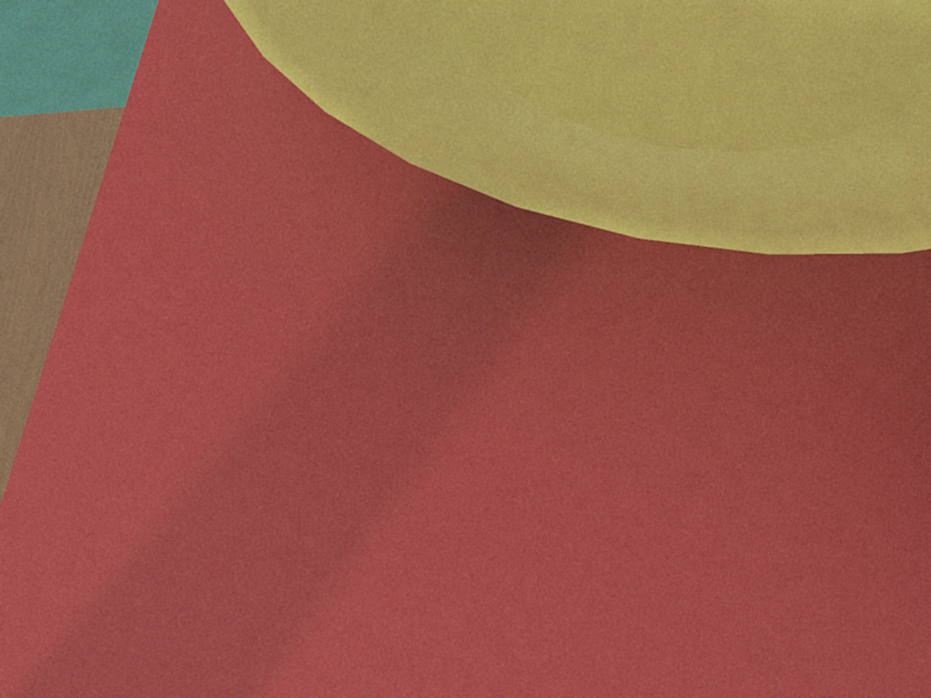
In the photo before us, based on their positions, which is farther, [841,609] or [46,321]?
[46,321]

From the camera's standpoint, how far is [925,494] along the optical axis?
0.100 meters

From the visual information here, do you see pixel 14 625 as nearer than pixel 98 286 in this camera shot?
Yes

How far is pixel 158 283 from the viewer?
0.118 metres

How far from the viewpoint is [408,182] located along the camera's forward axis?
0.419 feet

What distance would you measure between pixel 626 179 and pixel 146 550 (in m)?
0.071

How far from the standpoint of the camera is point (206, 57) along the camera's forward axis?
0.144 metres

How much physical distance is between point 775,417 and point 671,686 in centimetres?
3.5

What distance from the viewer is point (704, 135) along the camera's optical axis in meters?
0.126

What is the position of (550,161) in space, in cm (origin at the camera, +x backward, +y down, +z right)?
(-10.9, -2.3, 1.1)

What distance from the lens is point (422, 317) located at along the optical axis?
114mm

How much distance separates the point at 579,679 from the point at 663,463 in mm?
27

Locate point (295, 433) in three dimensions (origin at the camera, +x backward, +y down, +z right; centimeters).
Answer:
(-10.5, 1.0, -2.0)

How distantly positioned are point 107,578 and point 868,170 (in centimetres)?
10.4

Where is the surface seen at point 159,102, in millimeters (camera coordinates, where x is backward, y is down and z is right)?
(-138, -39, -48)

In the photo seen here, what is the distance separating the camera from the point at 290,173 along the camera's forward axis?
12.9cm

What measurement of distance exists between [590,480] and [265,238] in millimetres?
56

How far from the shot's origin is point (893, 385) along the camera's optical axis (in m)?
0.108

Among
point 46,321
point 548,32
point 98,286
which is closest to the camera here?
point 98,286

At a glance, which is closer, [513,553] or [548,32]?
[513,553]

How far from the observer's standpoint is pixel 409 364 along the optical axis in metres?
0.110

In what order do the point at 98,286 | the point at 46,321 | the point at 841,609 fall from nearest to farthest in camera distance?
the point at 841,609, the point at 98,286, the point at 46,321

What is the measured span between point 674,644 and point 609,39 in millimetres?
93
